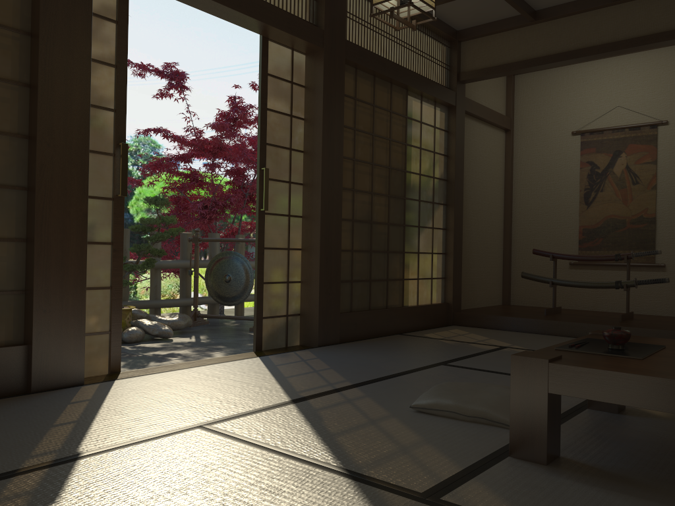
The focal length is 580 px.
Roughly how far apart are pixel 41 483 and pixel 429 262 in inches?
175

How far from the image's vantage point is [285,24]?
405cm

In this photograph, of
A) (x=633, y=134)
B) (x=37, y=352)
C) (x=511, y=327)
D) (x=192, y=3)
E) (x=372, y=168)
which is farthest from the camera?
(x=633, y=134)

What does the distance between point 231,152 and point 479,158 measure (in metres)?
3.29

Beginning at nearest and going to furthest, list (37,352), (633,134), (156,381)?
(37,352), (156,381), (633,134)

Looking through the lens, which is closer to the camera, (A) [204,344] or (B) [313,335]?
(B) [313,335]

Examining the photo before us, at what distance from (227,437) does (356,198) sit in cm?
297

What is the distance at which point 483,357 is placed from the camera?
13.2ft

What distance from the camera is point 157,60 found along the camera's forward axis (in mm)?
10166

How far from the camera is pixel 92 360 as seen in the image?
3.22 meters

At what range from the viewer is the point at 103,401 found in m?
2.63

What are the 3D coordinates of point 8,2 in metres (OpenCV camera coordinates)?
(-1.55, -1.19, 2.76)

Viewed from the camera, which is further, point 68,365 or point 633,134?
point 633,134

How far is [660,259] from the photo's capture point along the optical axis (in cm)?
600

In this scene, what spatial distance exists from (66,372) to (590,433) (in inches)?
95.2

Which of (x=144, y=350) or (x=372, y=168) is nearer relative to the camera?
(x=144, y=350)

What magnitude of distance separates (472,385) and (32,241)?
7.21ft

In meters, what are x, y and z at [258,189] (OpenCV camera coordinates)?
(-0.56, -0.45, 4.13)

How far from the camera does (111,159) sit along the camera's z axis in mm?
3284

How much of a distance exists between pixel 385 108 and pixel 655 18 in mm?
2334

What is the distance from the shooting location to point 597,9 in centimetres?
514

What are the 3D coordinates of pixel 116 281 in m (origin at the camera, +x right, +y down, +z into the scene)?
(-1.25, 0.16, 3.30)

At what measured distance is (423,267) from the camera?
5660mm
